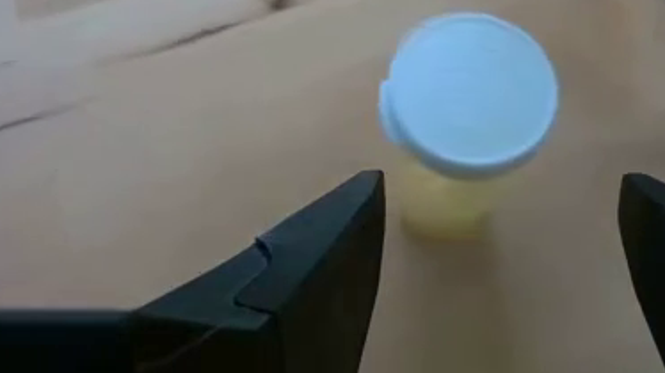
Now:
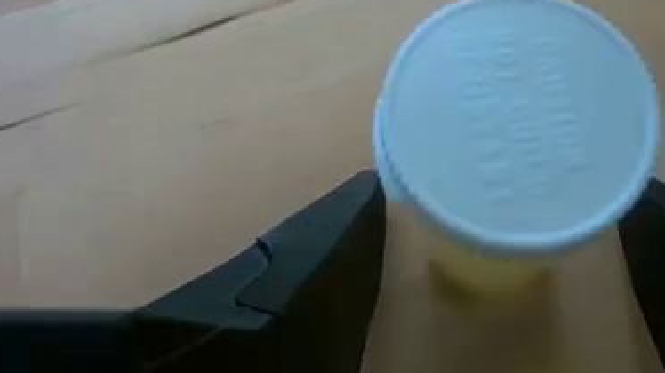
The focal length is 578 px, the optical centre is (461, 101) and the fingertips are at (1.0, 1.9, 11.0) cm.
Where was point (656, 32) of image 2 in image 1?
[565, 39]
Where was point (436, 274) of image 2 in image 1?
[404, 225]
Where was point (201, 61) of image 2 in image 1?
[202, 63]
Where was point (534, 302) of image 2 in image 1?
[478, 241]
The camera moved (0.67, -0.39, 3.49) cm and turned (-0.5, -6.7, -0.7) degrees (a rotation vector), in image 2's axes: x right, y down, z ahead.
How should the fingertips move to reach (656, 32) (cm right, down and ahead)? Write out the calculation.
Same point in image 1: (565, 39)
Lens distortion: small
Without the rotation = (565, 39) rotated by (0.5, 6.7, 0.7) degrees = (638, 34)
Disparity in x = 638 − 656 = -18 px
Pixels from centre = 638 − 461 = 177 px
Depth = (focal length × move right − pixels from centre × move ahead) / disparity = (578 × 0.67 − 177 × 3.49) / (-18) = (387.26 − 617.73) / (-18) = -230.47 / (-18) = 12.8 cm
Right of the camera = (x − centre x) × depth / focal length = (656 − 461) × 12.8 / 578 = 4.3 cm
Down from the camera = (y − centre y) × depth / focal length = (32 − 101) × 12.8 / 578 = -1.5 cm
Offset = (right, down, depth) − fingertips = (4.3, -1.5, 12.8) − (1.0, 1.9, 11.0) = (3.3, -3.4, 1.8) cm
Between the fingers? no
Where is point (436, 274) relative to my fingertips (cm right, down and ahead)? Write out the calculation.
Same point in image 1: (404, 225)
Lens distortion: small
Without the rotation = (404, 225) rotated by (0.5, 6.7, 0.7) degrees = (470, 219)
Disparity in y = 219 − 274 = -55 px
Pixels from centre = 219 − 101 = 118 px
Depth = (focal length × move down − pixels from centre × move ahead) / disparity = (578 × (-0.39) − 118 × 3.49) / (-55) = (-225.42 − 411.82) / (-55) = -637.24 / (-55) = 11.6 cm
Right of the camera = (x − centre x) × depth / focal length = (436 − 461) × 11.6 / 578 = -0.5 cm
Down from the camera = (y − centre y) × depth / focal length = (274 − 101) × 11.6 / 578 = 3.5 cm
Offset = (right, down, depth) − fingertips = (-0.5, 3.5, 11.6) − (1.0, 1.9, 11.0) = (-1.5, 1.6, 0.6) cm
Between the fingers? maybe
